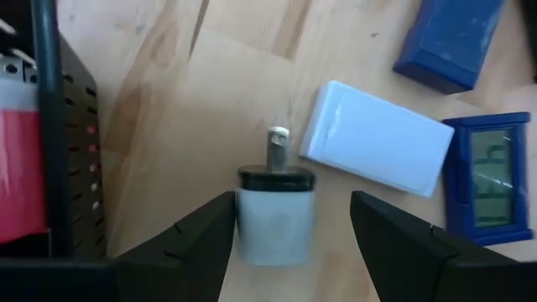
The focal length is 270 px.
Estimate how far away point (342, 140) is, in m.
0.113
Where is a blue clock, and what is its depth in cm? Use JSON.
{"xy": [485, 158], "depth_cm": 12.7}
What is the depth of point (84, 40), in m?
0.111
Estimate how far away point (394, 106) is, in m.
0.117
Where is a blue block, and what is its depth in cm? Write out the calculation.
Pixel: (440, 59)
Endpoints: (415, 22), (485, 52)
Size in pixels = √((485 − 415)² + (52 − 22)²) = 76 px
Physical size ≈ 3.4 cm
Depth = focal length × physical size ÷ size in pixels = 270 × 3.4 ÷ 76 = 12.1 cm
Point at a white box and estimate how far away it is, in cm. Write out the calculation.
Pixel: (370, 137)
Endpoints: (364, 176), (389, 102)
Size in pixels = √((389 − 364)² + (176 − 102)²) = 78 px
Physical size ≈ 3.4 cm
Depth = focal length × physical size ÷ size in pixels = 270 × 3.4 ÷ 78 = 11.8 cm
